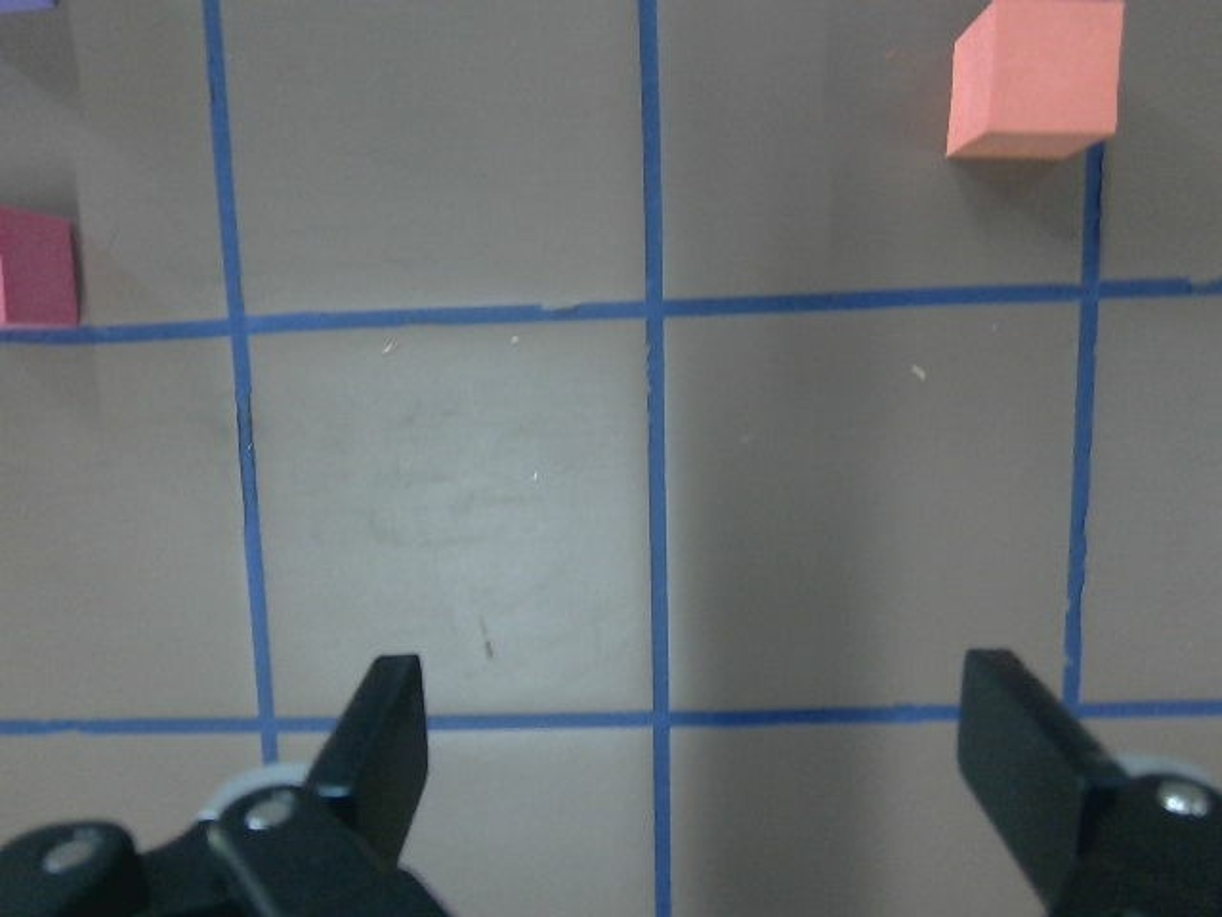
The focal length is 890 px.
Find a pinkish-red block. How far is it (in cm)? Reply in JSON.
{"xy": [35, 243], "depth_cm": 47.6}
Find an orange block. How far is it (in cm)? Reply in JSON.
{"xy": [1037, 62], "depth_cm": 42.0}
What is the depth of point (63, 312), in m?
0.499
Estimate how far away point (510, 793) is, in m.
0.540
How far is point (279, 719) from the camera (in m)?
0.539
